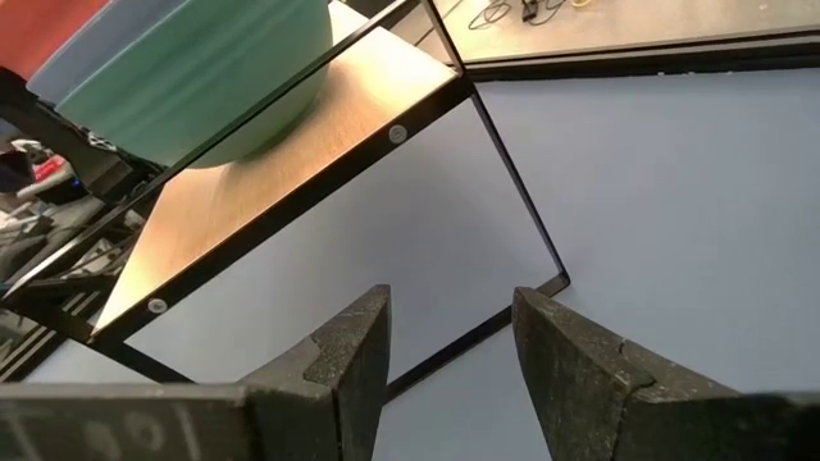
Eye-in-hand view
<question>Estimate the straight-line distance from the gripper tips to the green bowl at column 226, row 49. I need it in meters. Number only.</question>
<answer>0.15</answer>
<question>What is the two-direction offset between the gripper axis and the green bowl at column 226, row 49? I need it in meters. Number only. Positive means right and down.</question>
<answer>-0.09, -0.07</answer>
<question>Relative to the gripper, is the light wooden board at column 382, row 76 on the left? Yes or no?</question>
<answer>Yes.</answer>
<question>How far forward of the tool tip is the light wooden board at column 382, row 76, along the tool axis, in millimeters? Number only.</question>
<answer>140</answer>
